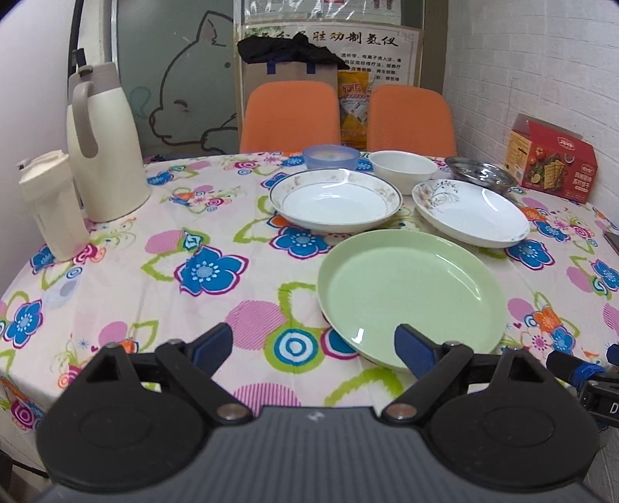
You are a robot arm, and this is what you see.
Need to know the nearer one: the large green plate at (410, 294) or the flower-patterned white plate at (470, 217).
Of the two, the large green plate at (410, 294) and the flower-patterned white plate at (470, 217), the one nearest the camera is the large green plate.
For this image, determine the depth of the gold-rimmed white plate at (335, 199). Report lengths in inches.
The z-distance from the camera to the gold-rimmed white plate at (335, 199) is 16.5 inches.
Estimate the camera's range to the surface at (203, 116). Report lengths in inches.
The distance from the camera to the surface at (203, 116) is 54.7 inches.
Tell me the distance between the camera and the cream thermos jug at (102, 143). Report lengths in inches.
The cream thermos jug at (102, 143) sits 12.3 inches from the camera.
So how far away from us is the surface at (168, 154) in this picture in inches?
From where the picture was taken, the surface at (168, 154) is about 58.8 inches away.
What's the camera's distance to the surface at (362, 35) in inches?
Relative to the camera, the surface at (362, 35) sits at a depth of 44.0 inches.
camera to the surface at (452, 154) distance pls
Report lengths in inches.
In camera coordinates, the surface at (452, 154) has a depth of 39.8 inches.
